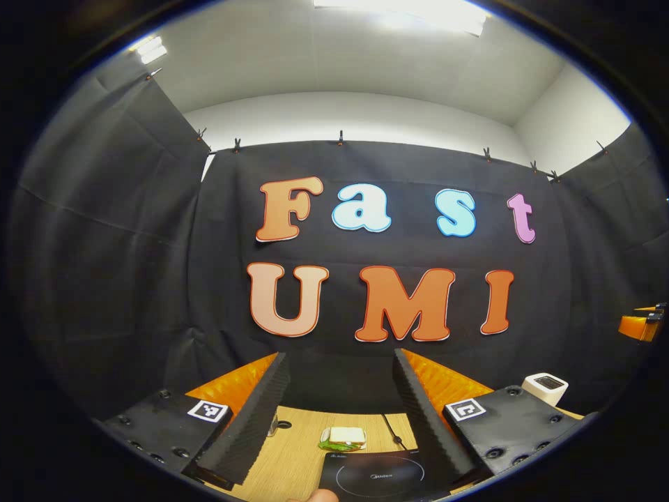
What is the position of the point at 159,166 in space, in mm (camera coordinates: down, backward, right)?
(-380, -610, -684)

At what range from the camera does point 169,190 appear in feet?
2.218

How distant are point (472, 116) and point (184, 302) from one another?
3243 mm

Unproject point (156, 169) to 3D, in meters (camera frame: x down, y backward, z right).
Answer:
(-0.358, -0.595, -0.684)

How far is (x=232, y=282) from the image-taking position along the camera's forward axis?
809 mm

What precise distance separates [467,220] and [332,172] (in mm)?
615

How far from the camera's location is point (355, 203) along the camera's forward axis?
0.853m

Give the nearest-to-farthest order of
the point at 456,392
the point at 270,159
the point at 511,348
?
the point at 456,392, the point at 511,348, the point at 270,159

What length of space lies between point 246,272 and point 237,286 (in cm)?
7.2

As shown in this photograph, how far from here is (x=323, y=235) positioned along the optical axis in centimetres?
82.6

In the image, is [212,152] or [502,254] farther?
[212,152]

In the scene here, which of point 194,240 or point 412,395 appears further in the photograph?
point 194,240

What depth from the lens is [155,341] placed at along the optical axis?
1.621ft

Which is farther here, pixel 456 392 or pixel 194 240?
pixel 194 240

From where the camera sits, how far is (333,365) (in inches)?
28.38

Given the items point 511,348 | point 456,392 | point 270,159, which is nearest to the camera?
point 456,392

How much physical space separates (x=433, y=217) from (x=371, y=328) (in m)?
0.526

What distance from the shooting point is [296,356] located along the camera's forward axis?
2.405ft

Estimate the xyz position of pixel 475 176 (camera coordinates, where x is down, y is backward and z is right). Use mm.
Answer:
(-402, -848, 668)

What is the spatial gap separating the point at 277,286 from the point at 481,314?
0.788 metres

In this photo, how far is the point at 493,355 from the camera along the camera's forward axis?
0.634 m

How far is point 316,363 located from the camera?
0.725 metres

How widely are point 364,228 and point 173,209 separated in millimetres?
754
